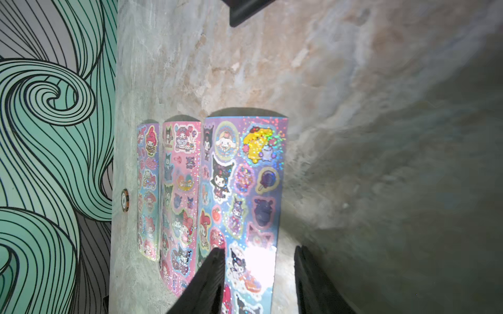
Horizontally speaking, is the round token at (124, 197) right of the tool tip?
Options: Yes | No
No
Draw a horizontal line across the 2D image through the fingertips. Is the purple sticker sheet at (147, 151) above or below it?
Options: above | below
above
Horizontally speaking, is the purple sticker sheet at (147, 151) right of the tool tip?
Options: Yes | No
No
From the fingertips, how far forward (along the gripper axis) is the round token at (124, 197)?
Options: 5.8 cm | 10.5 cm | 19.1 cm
19.1 cm
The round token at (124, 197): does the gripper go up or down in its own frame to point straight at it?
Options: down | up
down
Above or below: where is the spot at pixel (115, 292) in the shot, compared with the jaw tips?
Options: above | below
below
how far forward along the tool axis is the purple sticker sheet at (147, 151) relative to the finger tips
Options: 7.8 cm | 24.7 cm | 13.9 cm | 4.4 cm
13.9 cm
